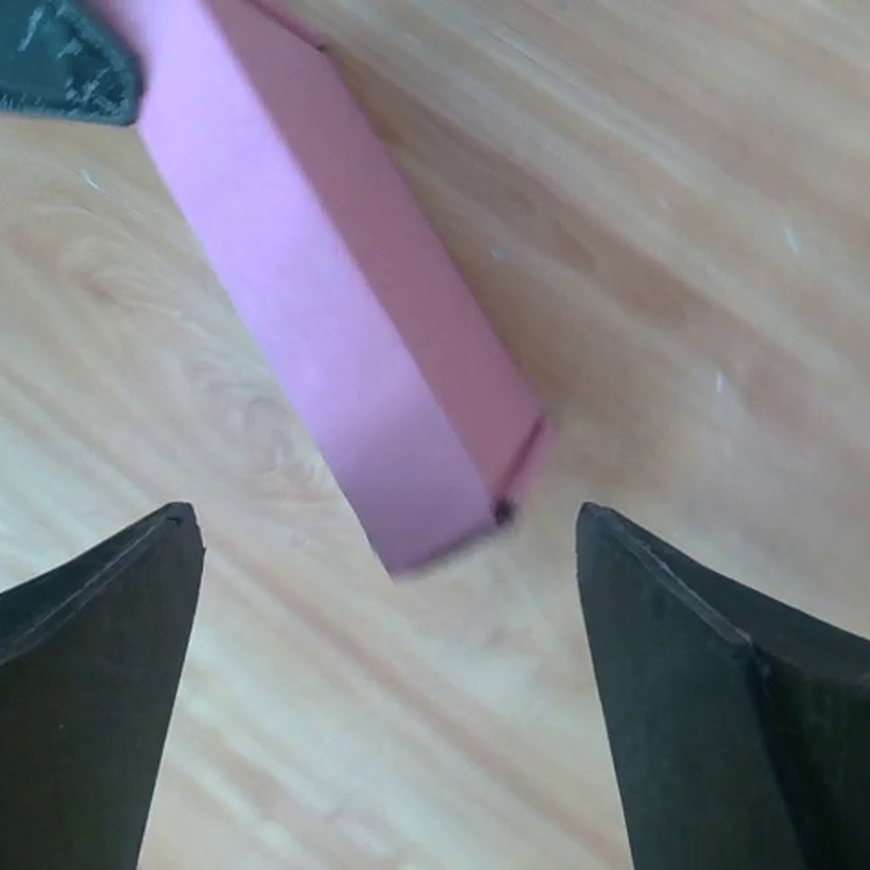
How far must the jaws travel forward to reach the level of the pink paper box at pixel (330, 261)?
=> 3.1 centimetres
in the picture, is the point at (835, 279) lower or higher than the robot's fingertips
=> higher
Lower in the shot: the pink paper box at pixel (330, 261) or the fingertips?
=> the fingertips
